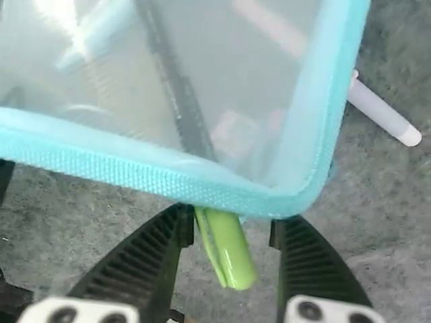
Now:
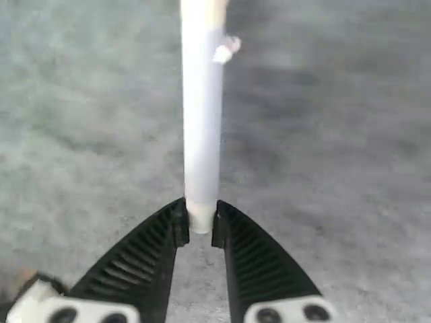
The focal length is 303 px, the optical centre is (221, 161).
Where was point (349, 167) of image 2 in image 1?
out of view
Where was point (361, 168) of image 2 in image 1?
out of view
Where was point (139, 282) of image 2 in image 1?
on the gripper
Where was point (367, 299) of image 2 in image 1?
out of view
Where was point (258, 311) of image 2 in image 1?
on the gripper
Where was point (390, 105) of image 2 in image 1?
out of view
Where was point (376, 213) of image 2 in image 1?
out of view
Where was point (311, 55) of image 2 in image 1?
out of view
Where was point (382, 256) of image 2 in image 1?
out of view
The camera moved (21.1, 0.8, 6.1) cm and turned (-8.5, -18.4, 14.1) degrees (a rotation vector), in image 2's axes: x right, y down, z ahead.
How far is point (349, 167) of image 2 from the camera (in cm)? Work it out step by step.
In image 1: out of view, so can't triangulate
Depth by eye: about 12.7 cm
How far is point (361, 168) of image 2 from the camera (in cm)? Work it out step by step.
In image 1: out of view, so can't triangulate
Depth by eye: about 12.7 cm
